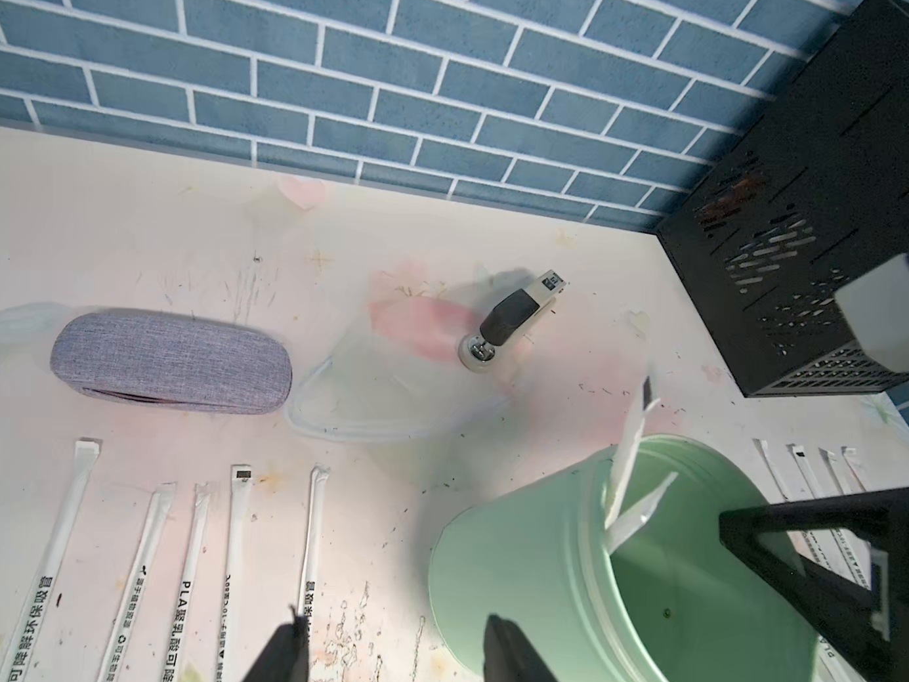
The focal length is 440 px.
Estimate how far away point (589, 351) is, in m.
0.49
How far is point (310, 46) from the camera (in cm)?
42.1
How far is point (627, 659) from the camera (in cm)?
15.1
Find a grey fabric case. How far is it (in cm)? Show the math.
Location: (148, 358)
Opposite edges: (167, 407), (177, 314)
Apparent span = √((177 - 167)² + (407 - 314)²) = 94 px
True span ≈ 6.5 cm
Depth = focal length · true span / apparent span = 440 · 6.5 / 94 = 30.4 cm
